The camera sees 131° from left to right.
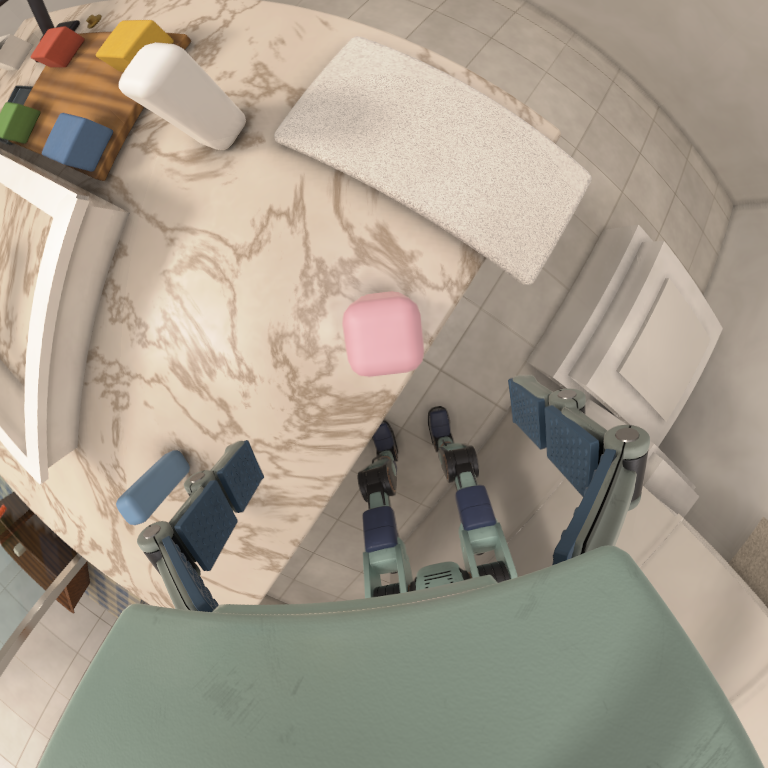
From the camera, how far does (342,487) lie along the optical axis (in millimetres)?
1524

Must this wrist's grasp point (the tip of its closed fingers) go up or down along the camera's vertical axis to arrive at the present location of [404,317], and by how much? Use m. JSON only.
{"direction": "up", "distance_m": 0.077}

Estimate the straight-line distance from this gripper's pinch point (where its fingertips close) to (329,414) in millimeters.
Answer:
340

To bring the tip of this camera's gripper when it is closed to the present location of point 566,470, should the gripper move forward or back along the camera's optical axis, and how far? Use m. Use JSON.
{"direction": "back", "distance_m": 0.059}

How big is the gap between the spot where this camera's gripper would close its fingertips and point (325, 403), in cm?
33.5

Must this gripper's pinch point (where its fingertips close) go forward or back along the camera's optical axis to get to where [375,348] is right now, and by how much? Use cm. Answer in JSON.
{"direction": "forward", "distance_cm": 9.8}

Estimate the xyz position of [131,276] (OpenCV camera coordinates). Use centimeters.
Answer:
(-41.8, -17.8, 42.7)

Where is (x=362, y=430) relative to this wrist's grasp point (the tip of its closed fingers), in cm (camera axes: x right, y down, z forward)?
(-3.0, 4.6, 33.8)

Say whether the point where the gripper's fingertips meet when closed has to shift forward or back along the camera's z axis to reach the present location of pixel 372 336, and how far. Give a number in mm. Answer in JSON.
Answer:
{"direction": "forward", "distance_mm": 95}

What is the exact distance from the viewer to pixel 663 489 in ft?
2.458

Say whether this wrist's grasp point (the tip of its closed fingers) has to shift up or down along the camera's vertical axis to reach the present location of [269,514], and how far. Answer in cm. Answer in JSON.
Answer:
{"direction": "down", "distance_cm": 21.3}

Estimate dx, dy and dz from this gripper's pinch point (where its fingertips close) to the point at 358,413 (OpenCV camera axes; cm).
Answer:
(-3.5, 1.9, 33.0)

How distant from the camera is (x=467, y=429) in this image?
1.439m

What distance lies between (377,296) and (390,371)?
81 millimetres

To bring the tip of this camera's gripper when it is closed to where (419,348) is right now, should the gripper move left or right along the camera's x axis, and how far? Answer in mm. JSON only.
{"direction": "right", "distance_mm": 32}

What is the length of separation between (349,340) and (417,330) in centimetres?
5.6

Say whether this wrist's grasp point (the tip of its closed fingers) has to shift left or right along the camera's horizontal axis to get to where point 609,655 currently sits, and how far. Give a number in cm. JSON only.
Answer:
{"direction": "right", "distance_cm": 2.8}

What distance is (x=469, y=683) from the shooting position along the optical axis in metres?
0.026

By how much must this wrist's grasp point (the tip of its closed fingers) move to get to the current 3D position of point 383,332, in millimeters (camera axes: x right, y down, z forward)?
(2, -65, 94)

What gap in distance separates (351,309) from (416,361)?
0.222 feet
